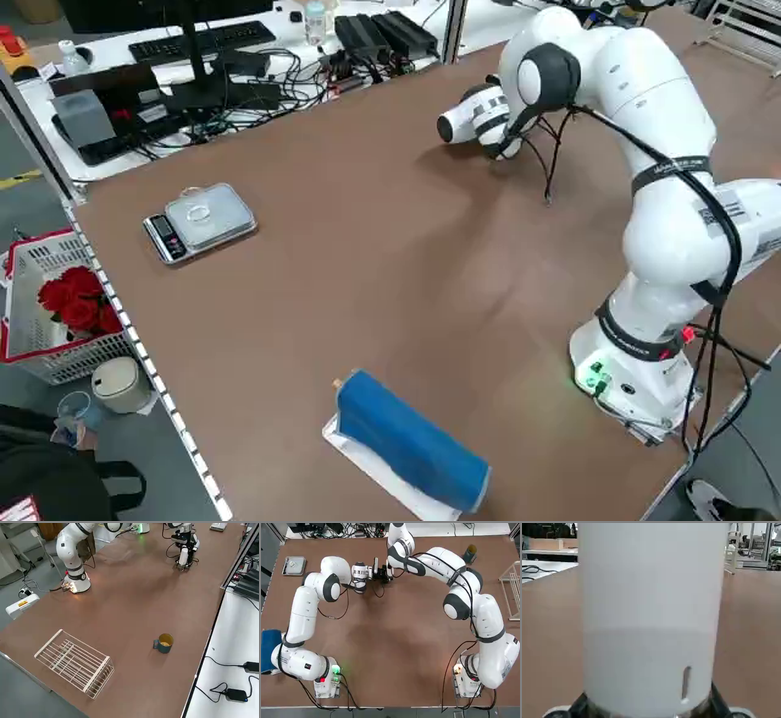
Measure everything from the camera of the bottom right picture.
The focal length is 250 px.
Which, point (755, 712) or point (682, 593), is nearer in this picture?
point (682, 593)

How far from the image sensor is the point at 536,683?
25.2 cm

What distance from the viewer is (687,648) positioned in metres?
0.100

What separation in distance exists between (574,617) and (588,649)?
0.360 meters

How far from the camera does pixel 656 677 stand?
101 millimetres

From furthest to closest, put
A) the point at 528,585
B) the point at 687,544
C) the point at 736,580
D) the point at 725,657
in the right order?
1. the point at 736,580
2. the point at 528,585
3. the point at 725,657
4. the point at 687,544

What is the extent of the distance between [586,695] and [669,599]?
2.78 inches

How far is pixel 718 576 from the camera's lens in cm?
9.9

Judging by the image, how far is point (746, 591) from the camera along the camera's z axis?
0.732m

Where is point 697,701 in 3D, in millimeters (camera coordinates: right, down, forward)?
(20, 35, 110)

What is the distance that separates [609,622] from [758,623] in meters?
0.405

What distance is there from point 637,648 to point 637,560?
33 millimetres

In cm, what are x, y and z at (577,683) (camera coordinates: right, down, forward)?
(-7.1, 6.1, 25.3)

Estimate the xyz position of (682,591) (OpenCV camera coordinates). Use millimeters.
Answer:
(11, -11, 92)

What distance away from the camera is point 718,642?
359 millimetres

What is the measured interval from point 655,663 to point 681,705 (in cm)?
2.3

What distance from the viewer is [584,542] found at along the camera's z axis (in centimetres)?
9.6

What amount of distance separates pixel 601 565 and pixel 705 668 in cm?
6.0

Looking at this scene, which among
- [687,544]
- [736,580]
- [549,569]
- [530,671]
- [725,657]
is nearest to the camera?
[687,544]

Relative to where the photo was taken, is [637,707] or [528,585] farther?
[528,585]

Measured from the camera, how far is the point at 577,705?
0.397 ft

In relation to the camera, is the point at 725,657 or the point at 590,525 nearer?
the point at 590,525

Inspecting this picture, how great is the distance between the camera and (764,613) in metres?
0.511
